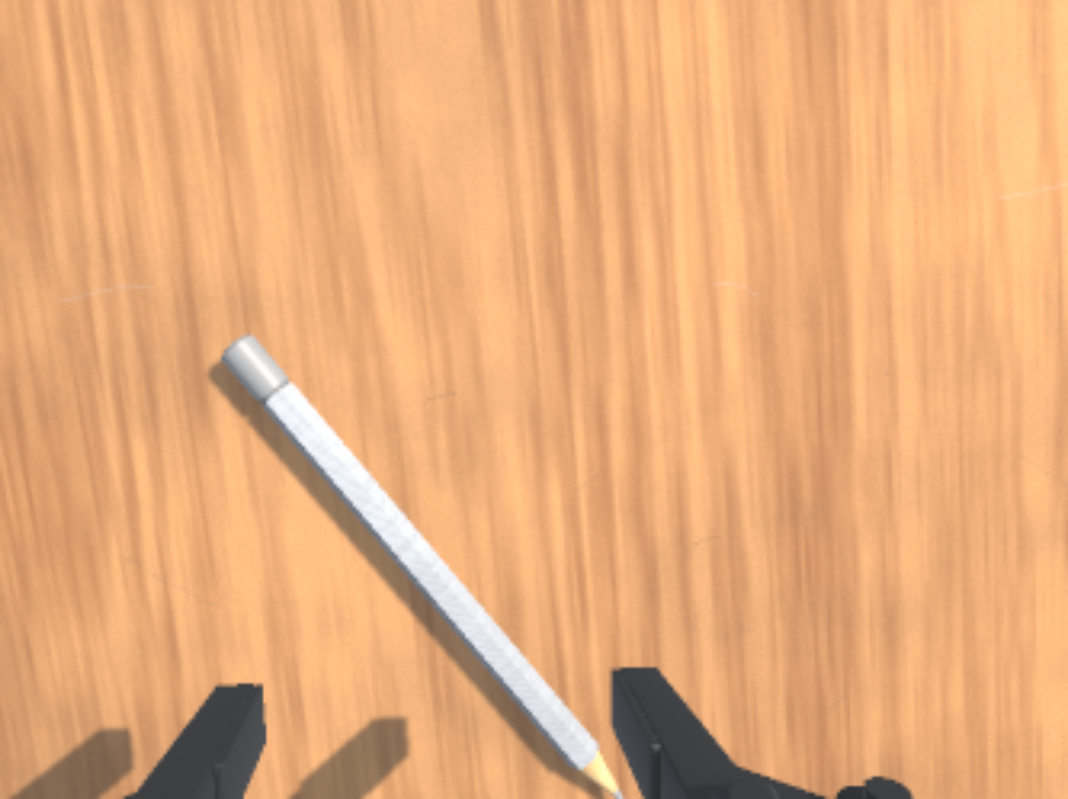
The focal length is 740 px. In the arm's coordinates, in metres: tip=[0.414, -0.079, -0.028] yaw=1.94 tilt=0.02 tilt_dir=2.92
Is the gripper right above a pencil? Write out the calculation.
Pencil: pixel (415, 556)
Going straight down, the gripper lands at: (435, 601)
Gap right in the picture ≈ -0.004 m
Gap up in the picture ≈ 0.010 m
Picture right, in the arm's axes = (cos(yaw), sin(yaw)) = (cos(1.94), sin(1.94)) = (-0.361, 0.933)
Picture up, in the arm's axes = (-sin(yaw), cos(yaw)) = (-0.933, -0.361)
Move = gap right × picture right + gap up × picture up = -0.004 × (-0.361, 0.933) + 0.010 × (-0.933, -0.361) = (-0.008, -0.007) m
Goal = tip + move = (0.414, -0.079) + (-0.008, -0.007) = (0.406, -0.086) m
Length of the move = √((-0.008)² + (-0.007)²) = 0.011 m
Lined up (within 0.02 m)? 0.011 < 0.02, so yes
